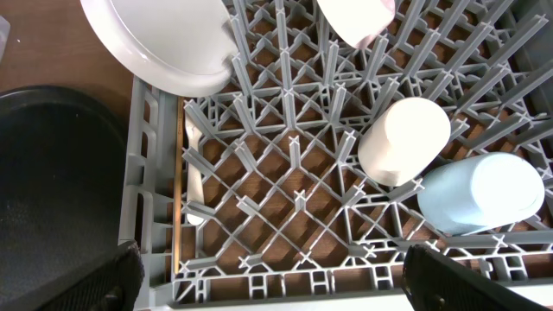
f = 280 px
Operator: How far does the surface at (28, 107) lie from the point of view of this shot? I need it in cm.
Robot: Approx. 42.1cm.
Operator: What's the camera's distance to the surface at (347, 107)? I need it in cm.
Robot: Approx. 36.7cm.
Operator: Could you estimate how far the surface at (83, 196) is from the camera? I need it in cm.
Robot: Approx. 37.1cm.
Operator: From the viewpoint of this shot, is the surface at (222, 57) under 79cm away?
Robot: Yes.
Operator: Estimate the camera's range to the surface at (156, 194). I need it in cm.
Robot: Approx. 30.5cm.
Operator: dist the surface at (338, 133) to the surface at (28, 107)? I need it in cm.
Robot: Approx. 46.2cm.
Operator: Please tell me the depth of the surface at (544, 108) as seen from the camera. I need it in cm.
Robot: Approx. 33.0cm.
Operator: Now find how far the surface at (347, 107) is from the surface at (222, 57). I need it in cm.
Robot: Approx. 17.2cm.
